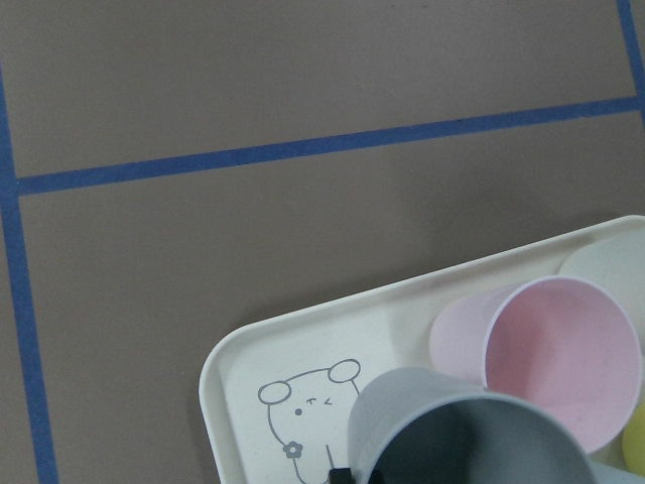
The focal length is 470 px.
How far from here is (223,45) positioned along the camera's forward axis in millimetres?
276

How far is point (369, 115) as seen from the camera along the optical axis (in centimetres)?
28.6

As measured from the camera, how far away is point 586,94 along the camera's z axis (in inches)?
12.15

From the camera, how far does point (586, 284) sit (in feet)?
0.67

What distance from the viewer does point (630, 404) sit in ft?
0.67

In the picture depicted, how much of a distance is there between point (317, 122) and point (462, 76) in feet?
0.32

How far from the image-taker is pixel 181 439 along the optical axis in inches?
10.04

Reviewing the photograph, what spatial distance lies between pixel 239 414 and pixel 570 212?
0.782 feet

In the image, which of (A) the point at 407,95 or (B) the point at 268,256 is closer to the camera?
(B) the point at 268,256

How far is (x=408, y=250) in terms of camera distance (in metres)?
0.28

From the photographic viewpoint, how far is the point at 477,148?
0.966ft

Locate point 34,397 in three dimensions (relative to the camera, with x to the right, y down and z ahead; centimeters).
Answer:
(-15.2, 8.1, 24.7)

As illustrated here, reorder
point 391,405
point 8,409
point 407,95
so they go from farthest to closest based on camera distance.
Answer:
point 407,95
point 8,409
point 391,405

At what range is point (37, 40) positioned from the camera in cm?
26.1

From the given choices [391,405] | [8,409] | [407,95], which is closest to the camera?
[391,405]

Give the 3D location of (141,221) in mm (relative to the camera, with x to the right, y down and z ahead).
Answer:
(-101, -13, 262)

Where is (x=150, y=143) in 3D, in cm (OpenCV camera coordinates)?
(-9.8, -5.7, 26.6)

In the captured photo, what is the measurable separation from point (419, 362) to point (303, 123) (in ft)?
0.52

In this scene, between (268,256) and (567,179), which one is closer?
(268,256)

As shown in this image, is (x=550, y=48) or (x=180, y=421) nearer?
(x=180, y=421)

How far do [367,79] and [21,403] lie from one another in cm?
26.6

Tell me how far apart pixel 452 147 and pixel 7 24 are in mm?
266

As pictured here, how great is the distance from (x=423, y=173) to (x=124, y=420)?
221mm
